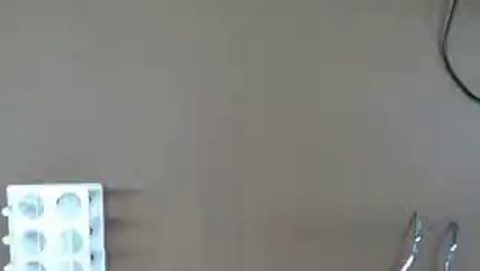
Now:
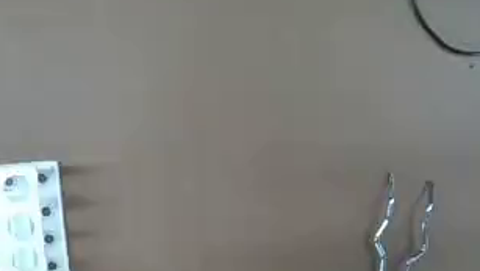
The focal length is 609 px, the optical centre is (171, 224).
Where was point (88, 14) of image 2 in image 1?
[140, 50]
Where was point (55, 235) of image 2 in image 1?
[96, 254]
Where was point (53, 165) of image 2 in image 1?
[98, 187]
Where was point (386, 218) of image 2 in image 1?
[412, 255]
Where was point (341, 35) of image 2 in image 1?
[375, 81]
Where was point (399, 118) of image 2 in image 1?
[427, 161]
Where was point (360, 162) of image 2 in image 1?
[388, 200]
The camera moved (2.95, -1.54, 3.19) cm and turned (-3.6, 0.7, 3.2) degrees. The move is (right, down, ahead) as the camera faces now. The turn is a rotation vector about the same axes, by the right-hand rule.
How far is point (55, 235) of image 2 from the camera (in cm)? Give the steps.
In image 1: (96, 254)
Lens distortion: small
Corrected for the turn = (96, 254) rotated by (3.6, -0.7, -3.2) degrees = (89, 220)
Disparity in x = 89 - 55 = 34 px
Pixels from centre = 89 - 171 = -82 px
Depth = (focal length * move right - pixels from centre * move ahead) / disparity = (609 * 2.95 - (-82) * 3.19) / 34 = (1796.55 - (-261.58)) / 34 = 2058.13 / 34 = 60.5 cm
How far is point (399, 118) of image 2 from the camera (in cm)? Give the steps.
In image 1: (427, 161)
Lens distortion: small
Corrected for the turn = (427, 161) rotated by (3.6, -0.7, -3.2) degrees = (416, 108)
Disparity in x = 416 - 399 = 17 px
Pixels from centre = 416 - 171 = 245 px
Depth = (focal length * move right - pixels from centre * move ahead) / disparity = (609 * 2.95 - 245 * 3.19) / 17 = (1796.55 - 781.55) / 17 = 1015 / 17 = 59.7 cm
